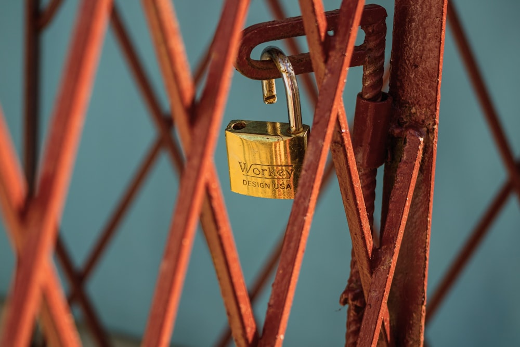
Of the brass padlock at x=269, y=142 and the rusted metal bracket, the one in front from the camera's view is the rusted metal bracket.
Physically, the brass padlock at x=269, y=142 is about 3 inches in length.
The range from the camera to the metal loop at x=288, y=85 is 19 inches.
Tip to tip, the rusted metal bracket measures about 3 inches.
The width of the rusted metal bracket is 1 inch.
